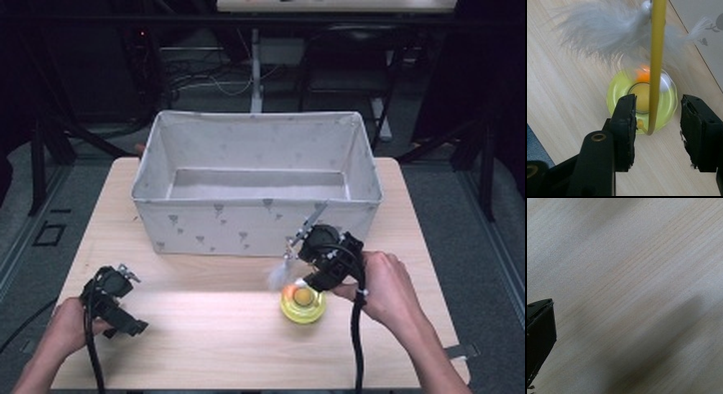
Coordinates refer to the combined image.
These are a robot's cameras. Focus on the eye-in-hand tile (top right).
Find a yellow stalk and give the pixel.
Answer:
(656, 61)

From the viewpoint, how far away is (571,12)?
0.266 metres

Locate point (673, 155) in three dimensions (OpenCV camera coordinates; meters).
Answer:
(0.074, 0.087, 0.261)

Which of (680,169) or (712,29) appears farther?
(680,169)

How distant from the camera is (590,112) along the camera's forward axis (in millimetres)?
262

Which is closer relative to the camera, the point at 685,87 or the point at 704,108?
the point at 704,108

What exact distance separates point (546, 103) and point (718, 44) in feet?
0.801

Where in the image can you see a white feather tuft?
[609, 31]

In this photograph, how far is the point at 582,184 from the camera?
0.051 meters

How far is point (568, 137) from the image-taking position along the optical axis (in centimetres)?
26.0

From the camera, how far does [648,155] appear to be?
10.25 inches

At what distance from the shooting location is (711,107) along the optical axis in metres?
0.263

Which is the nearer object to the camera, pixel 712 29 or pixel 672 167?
pixel 712 29

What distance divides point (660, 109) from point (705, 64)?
0.394 ft

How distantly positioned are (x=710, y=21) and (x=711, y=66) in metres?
0.071

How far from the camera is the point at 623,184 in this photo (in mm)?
259

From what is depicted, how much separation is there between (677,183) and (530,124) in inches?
9.01

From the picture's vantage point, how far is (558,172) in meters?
0.066

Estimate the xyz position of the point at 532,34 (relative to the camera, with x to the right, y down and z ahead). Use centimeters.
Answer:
(-13.0, -9.0, 26.5)

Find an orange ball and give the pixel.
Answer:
[643,75]
